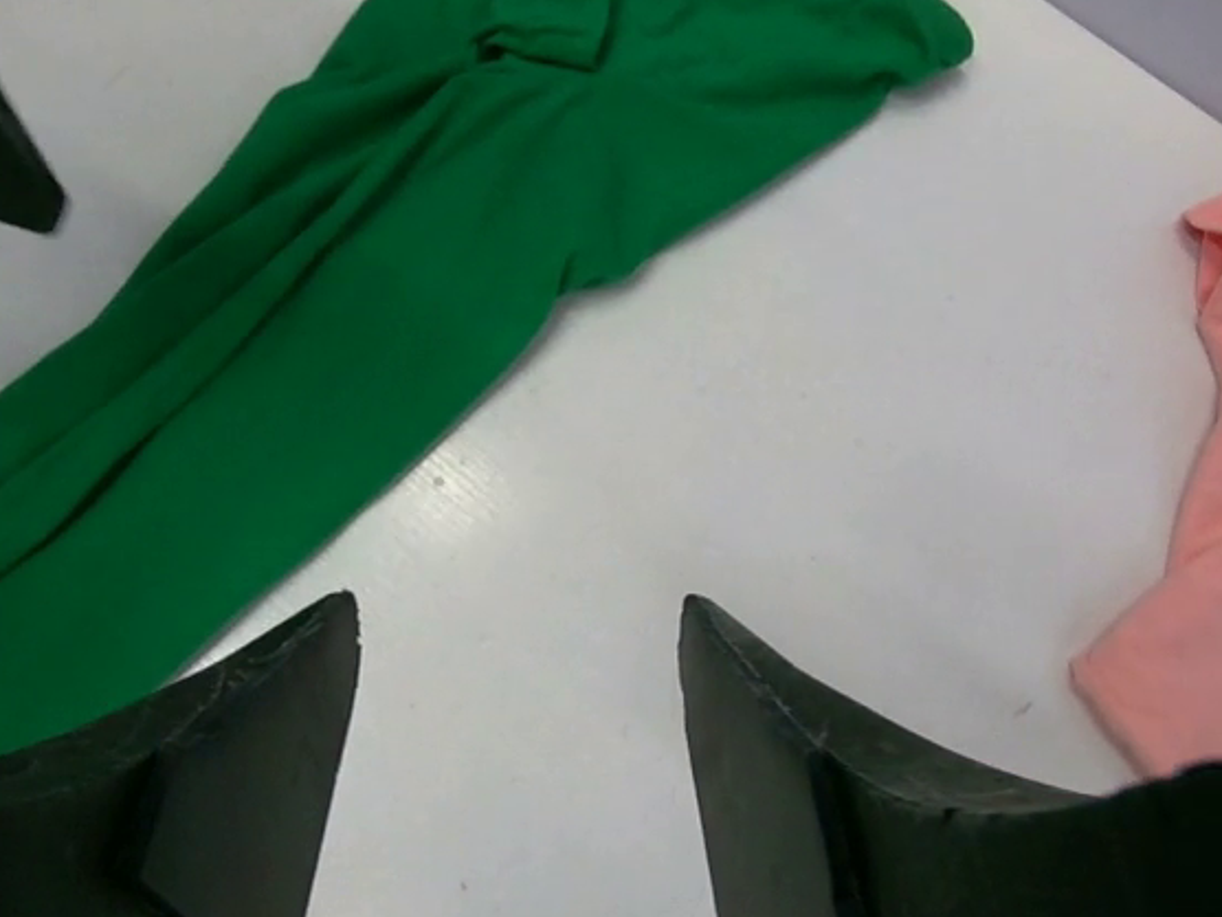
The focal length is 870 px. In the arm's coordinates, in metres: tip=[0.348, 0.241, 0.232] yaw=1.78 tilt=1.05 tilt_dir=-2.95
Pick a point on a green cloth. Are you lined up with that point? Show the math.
Green cloth: at (493, 148)
Where the gripper would land, going straight down: (526, 644)
Offset right in the picture ≈ -0.016 m
Offset up in the picture ≈ 0.218 m
Picture right, in the arm's axes = (cos(yaw), sin(yaw)) = (cos(1.78), sin(1.78)) = (-0.208, 0.978)
Picture up, in the arm's axes = (-sin(yaw), cos(yaw)) = (-0.978, -0.208)
Move = offset right · picture right + offset up · picture up = -0.016 · (-0.208, 0.978) + 0.218 · (-0.978, -0.208) = (-0.210, -0.061) m
Goal = tip + move = (0.348, 0.241) + (-0.210, -0.061) = (0.138, 0.180) m
Length of the move = √((-0.210)² + (-0.061)²) = 0.219 m
Lined up (within 0.02 m)? 0.219 ≥ 0.02, so no
